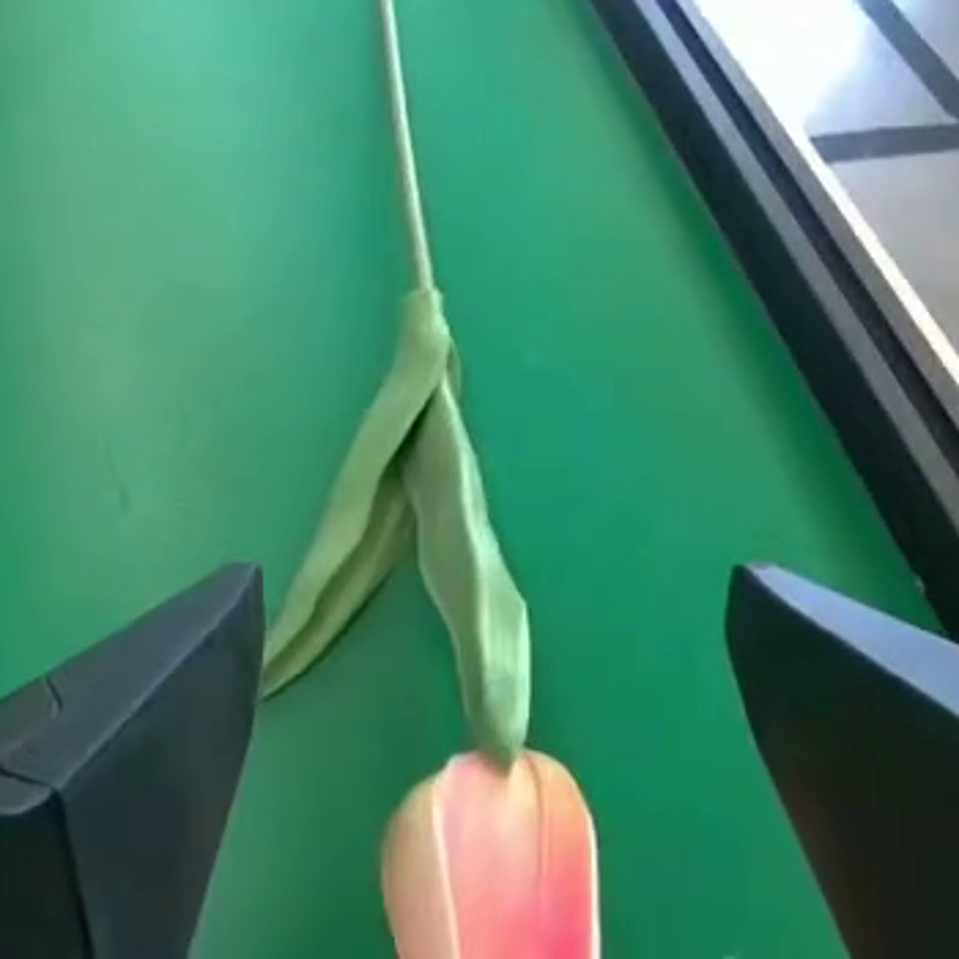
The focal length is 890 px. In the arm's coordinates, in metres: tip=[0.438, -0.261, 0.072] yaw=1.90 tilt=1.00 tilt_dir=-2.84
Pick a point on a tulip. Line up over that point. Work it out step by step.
Tulip: pixel (489, 848)
Where the gripper would land: (495, 713)
Offset right in the picture ≈ -0.001 m
Offset up in the picture ≈ -0.019 m
Picture right, in the arm's axes = (cos(yaw), sin(yaw)) = (cos(1.90), sin(1.90)) = (-0.323, 0.946)
Picture up, in the arm's axes = (-sin(yaw), cos(yaw)) = (-0.946, -0.323)
Move = offset right × picture right + offset up × picture up = -0.001 × (-0.323, 0.946) + (-0.019) × (-0.946, -0.323) = (0.018, 0.005) m
Goal = tip + move = (0.438, -0.261) + (0.018, 0.005) = (0.456, -0.256) m
Distance to move = √(0.018² + 0.005²) = 0.019 m
Lined up to begin with (within 0.02 m)? 0.019 < 0.02, so yes
